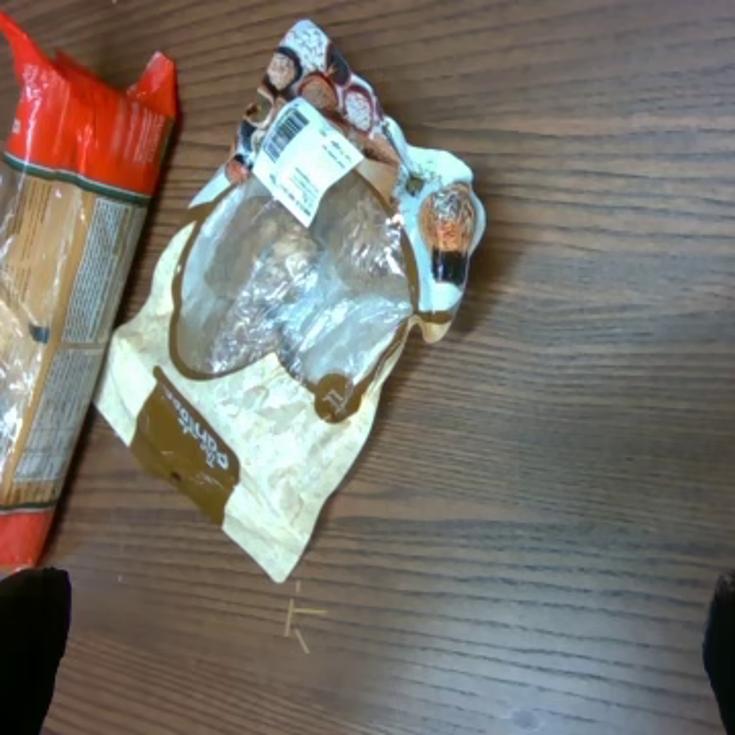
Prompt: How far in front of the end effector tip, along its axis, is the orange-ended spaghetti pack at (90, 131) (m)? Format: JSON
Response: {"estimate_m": 0.244}

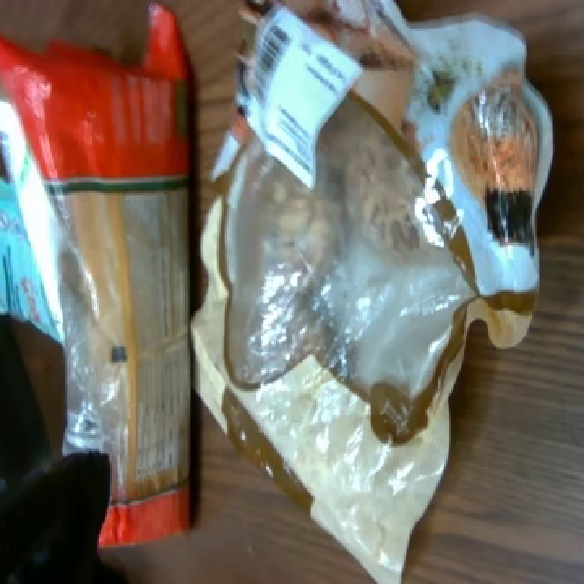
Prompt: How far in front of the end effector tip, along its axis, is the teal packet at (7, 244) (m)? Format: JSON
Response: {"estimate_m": 0.270}

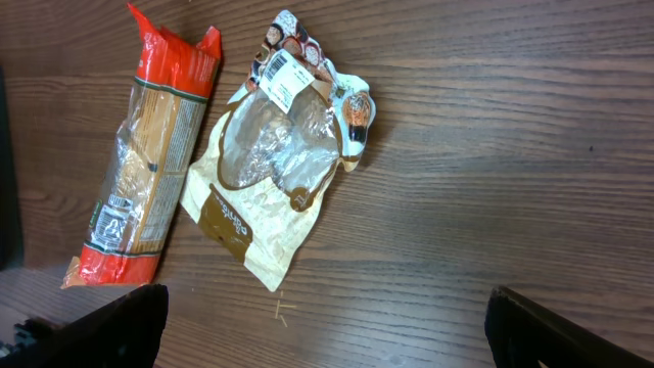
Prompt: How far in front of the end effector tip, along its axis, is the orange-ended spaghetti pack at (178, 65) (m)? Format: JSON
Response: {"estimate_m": 0.244}

